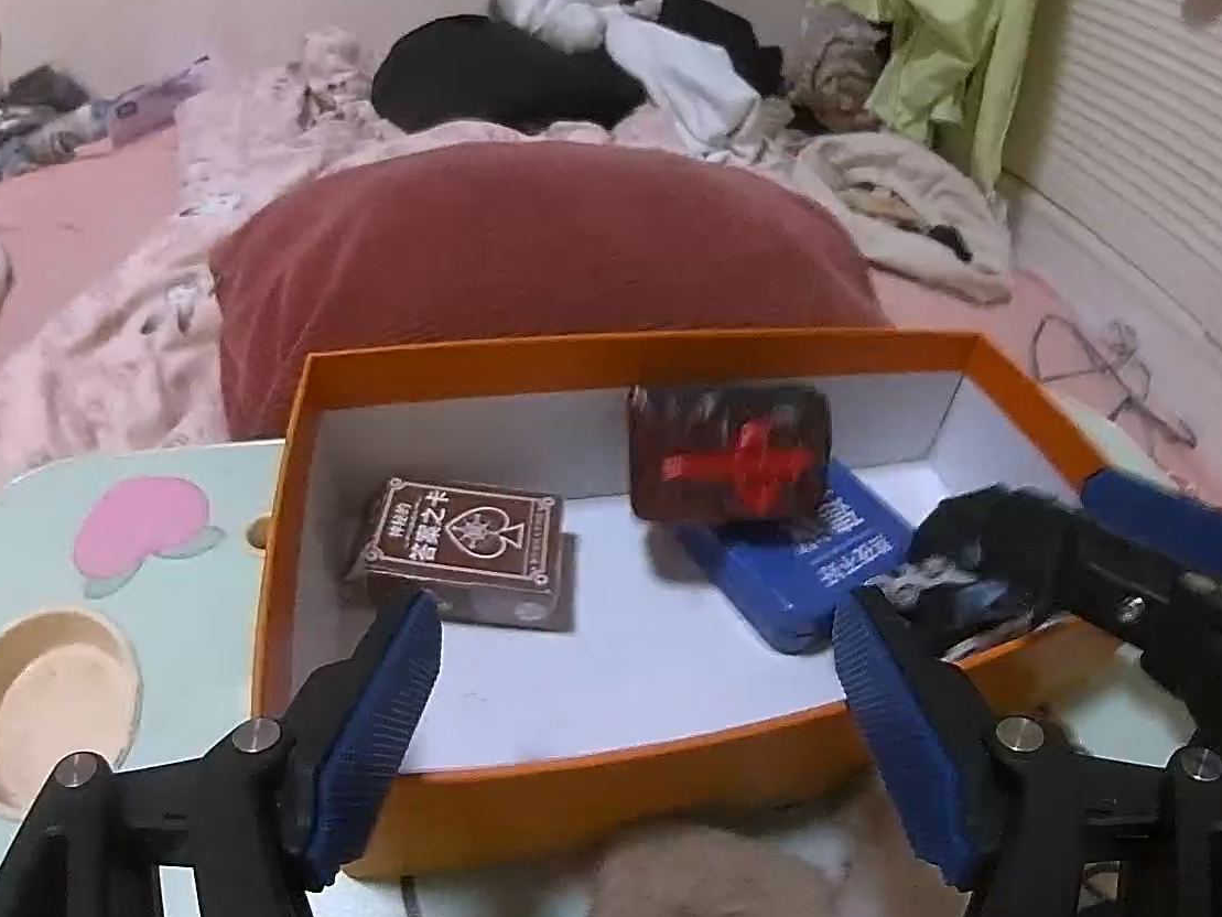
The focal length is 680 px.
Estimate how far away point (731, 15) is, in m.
1.004
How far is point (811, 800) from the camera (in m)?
0.143
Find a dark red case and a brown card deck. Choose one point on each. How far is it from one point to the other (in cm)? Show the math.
Dark red case: at (730, 454), depth: about 19.2 cm
Brown card deck: at (463, 553), depth: about 18.8 cm
Gap in the image plane: about 8.1 cm
Depth gap = 19.2 - 18.8 = 0.4 cm
Straight-line distance = sqrt(gap in the image plane^2 + depth gap^2) = sqrt(8.1^2 + 0.4^2) = 8.1 cm
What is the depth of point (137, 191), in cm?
74.9
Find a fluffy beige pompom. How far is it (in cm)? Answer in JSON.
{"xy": [705, 906], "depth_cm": 11.0}
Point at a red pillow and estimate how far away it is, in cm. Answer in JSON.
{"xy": [529, 256], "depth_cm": 27.7}
